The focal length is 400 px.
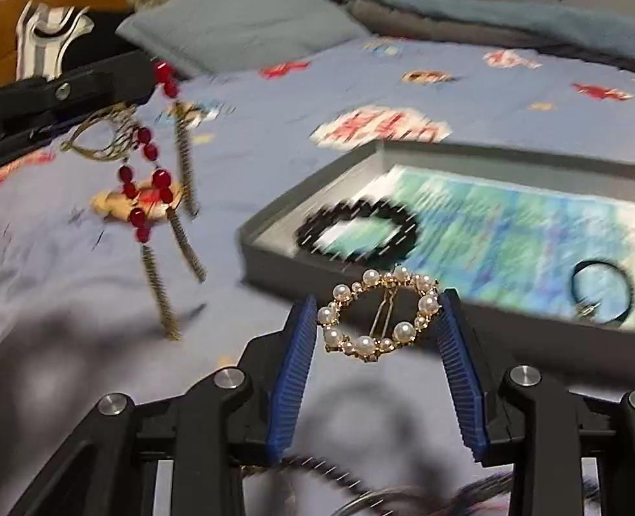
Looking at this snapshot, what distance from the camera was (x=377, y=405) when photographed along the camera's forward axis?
0.159 m

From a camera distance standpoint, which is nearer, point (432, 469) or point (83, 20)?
point (432, 469)

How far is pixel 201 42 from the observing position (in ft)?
2.576

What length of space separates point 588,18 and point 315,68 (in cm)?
81.1

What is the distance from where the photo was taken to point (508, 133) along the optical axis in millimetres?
401

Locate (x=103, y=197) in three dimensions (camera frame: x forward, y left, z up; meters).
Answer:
(0.348, 0.213, 0.051)

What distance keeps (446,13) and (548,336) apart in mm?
1193

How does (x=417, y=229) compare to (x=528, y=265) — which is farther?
(x=417, y=229)

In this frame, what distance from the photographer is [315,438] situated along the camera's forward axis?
5.98 inches

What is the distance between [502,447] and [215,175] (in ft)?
1.217

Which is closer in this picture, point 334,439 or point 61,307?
point 334,439

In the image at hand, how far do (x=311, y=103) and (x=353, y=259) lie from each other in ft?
1.300

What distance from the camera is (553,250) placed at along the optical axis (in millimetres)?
221

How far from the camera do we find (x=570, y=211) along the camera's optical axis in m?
0.251

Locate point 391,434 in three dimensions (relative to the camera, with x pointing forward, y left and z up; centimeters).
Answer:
(14.6, -2.7, -7.1)

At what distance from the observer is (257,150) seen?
0.429 meters

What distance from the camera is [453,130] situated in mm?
424

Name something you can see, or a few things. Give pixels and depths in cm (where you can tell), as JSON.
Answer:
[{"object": "bedspread", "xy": [508, 93], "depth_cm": 55.1}, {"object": "black hair tie", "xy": [604, 290]}, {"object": "red-bead pendant", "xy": [163, 179], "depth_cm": 16.2}, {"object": "black bead bracelet", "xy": [359, 229]}, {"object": "pearl ring brooch", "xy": [378, 316]}, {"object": "gray tray", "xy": [510, 339]}]
